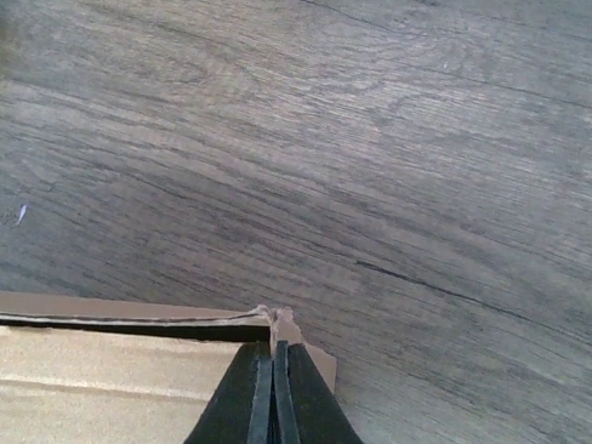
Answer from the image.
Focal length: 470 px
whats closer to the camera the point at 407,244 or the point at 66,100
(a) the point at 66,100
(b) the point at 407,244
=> b
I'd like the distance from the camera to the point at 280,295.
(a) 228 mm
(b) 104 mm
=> a
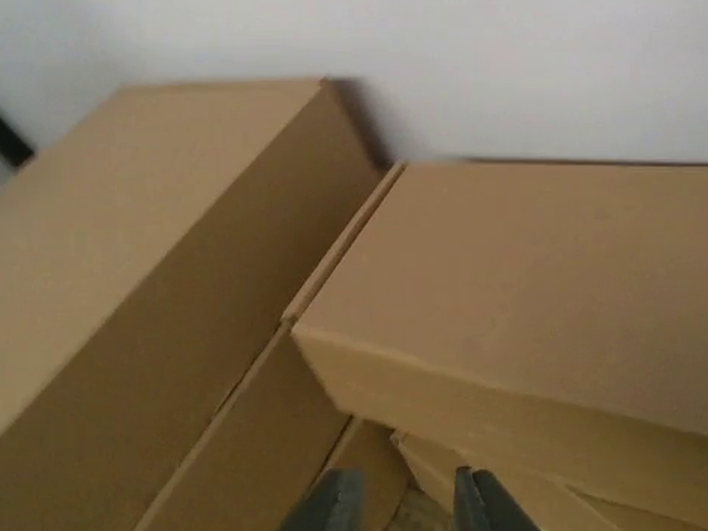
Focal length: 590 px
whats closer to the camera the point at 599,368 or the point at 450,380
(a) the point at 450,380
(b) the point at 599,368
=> b
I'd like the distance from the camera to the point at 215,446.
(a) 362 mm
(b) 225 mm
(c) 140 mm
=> b
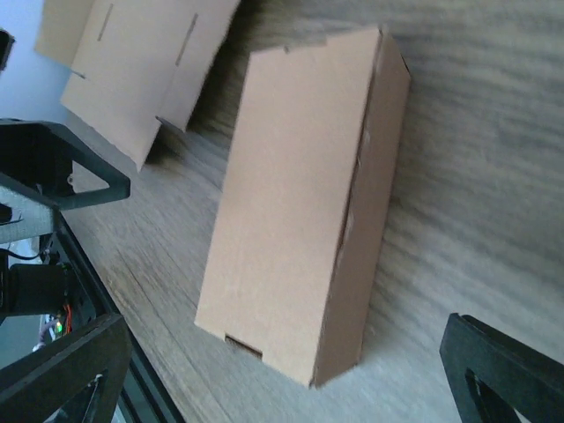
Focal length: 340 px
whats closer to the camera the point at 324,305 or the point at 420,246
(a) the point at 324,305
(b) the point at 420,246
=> a
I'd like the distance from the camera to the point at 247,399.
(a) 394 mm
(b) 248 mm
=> b
